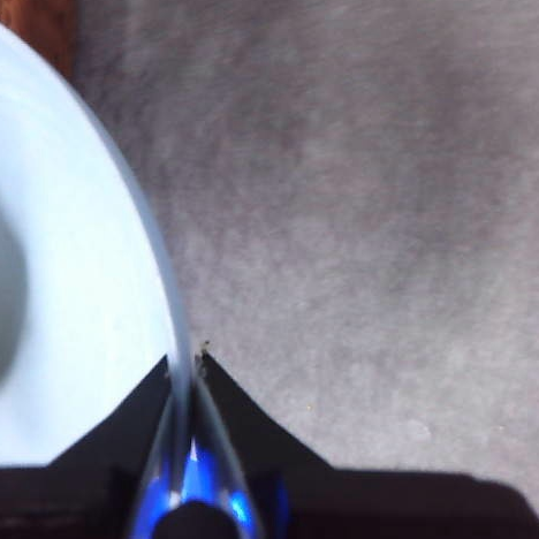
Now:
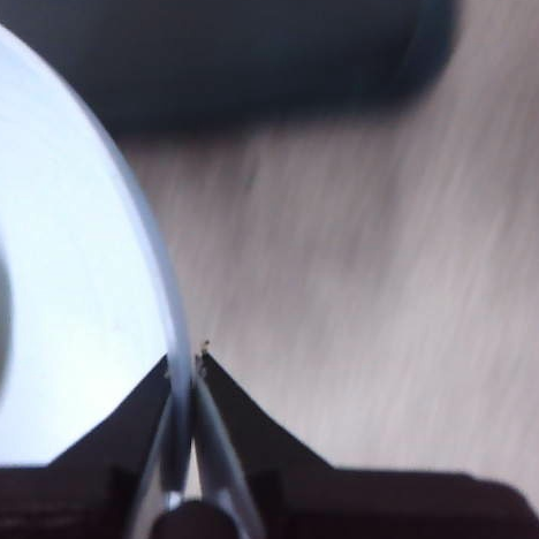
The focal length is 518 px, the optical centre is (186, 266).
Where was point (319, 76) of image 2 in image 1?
out of view
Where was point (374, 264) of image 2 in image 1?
[528, 26]
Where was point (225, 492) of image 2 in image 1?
on the gripper
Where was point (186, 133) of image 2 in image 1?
out of view
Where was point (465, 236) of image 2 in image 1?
out of view
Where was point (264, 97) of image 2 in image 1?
out of view
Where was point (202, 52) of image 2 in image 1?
out of view
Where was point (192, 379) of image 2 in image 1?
on the gripper
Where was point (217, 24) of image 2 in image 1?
out of view
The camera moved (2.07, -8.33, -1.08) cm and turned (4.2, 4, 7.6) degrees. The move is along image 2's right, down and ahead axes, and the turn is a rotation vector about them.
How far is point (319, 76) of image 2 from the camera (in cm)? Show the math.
Match in image 1: out of view, so can't triangulate
Depth by eye ~ 20.4 cm
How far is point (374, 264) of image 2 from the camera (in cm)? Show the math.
Match in image 1: (528, 26)
Lens distortion: small
Without the rotation = (528, 26) rotated by (-4.2, -4, -7.6) degrees = (439, 42)
Disparity in y = 42 - 264 = -222 px
Pixels from centre = 42 - 266 = -224 px
Depth = (focal length * move down - pixels from centre * move ahead) / disparity = (518 * (-8.33) - (-224) * (-1.08)) / (-222) = (-4314.94 - 241.92) / (-222) = -4556.86 / (-222) = 20.5 cm
